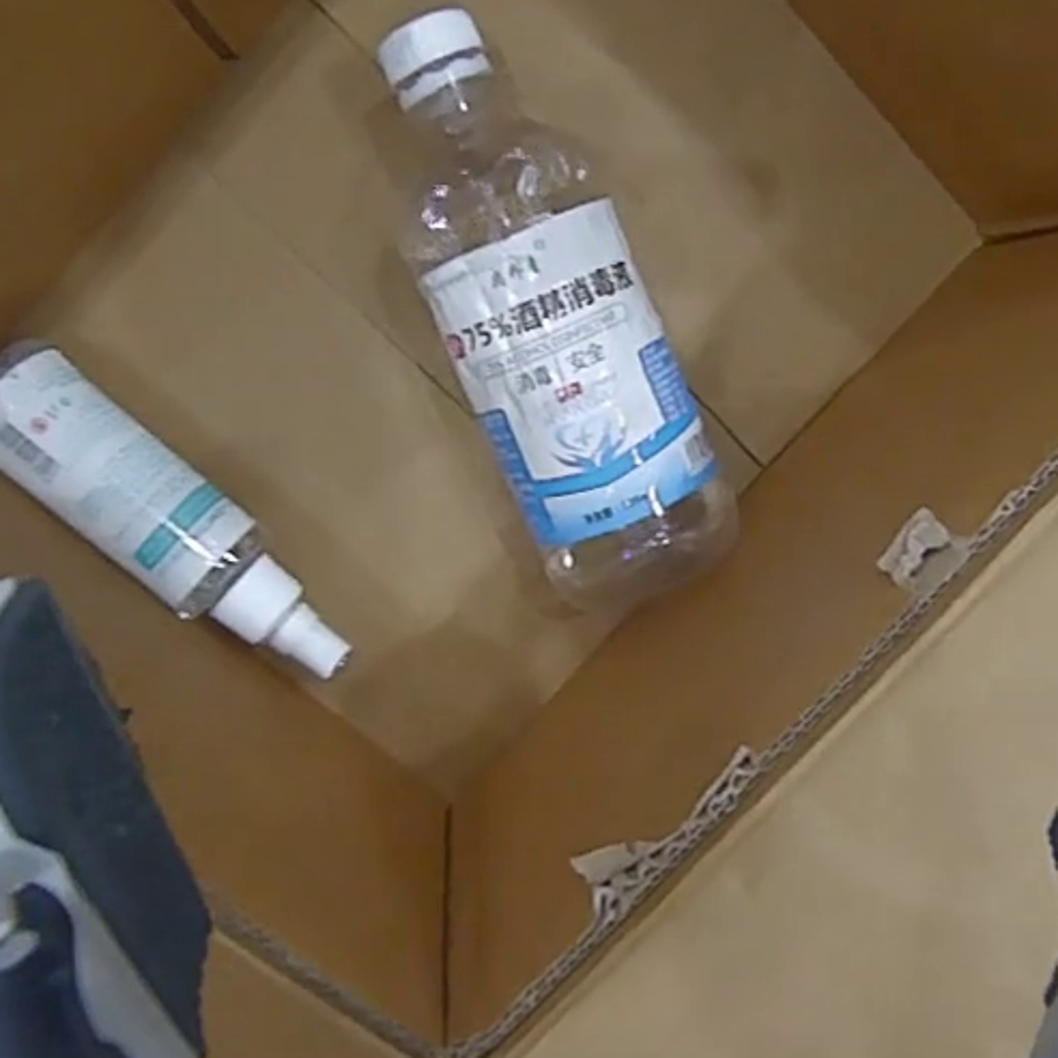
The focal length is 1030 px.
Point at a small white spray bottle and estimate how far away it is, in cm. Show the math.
Pixel: (127, 499)
Opposite edges: (121, 568), (201, 476)
Size in pixels = sqrt((201 - 121)**2 + (568 - 476)**2) = 122 px
True size ~ 3.8 cm
Depth = focal length * true size / size in pixels = 1030 * 3.8 / 122 = 32.1 cm
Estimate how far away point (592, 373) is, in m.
0.303
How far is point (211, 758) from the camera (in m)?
0.285
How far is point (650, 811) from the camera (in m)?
0.262
